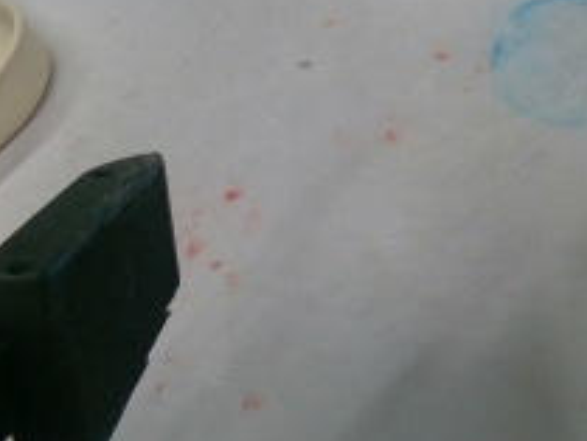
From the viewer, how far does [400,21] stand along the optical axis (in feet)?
0.595

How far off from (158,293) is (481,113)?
0.094 meters

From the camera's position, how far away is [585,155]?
0.445 feet

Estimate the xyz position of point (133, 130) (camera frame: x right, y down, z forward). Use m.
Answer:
(-0.050, -0.028, 0.201)

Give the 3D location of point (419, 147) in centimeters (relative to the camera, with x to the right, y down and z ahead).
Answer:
(3.3, -1.9, 15.5)

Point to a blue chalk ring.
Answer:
[585,51]

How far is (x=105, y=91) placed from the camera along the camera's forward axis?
0.711 ft

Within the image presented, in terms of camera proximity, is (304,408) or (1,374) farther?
(304,408)

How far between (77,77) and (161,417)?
0.136 meters

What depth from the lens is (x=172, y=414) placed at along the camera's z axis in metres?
0.143

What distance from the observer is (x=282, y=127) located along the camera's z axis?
177 millimetres

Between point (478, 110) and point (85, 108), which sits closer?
point (478, 110)

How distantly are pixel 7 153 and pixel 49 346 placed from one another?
0.532ft

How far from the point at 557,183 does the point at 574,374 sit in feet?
0.147

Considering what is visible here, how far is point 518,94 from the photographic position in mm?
152

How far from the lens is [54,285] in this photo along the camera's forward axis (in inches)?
2.90

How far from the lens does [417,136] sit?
0.515 feet

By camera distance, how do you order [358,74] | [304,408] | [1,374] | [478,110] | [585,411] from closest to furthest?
[1,374] → [585,411] → [304,408] → [478,110] → [358,74]
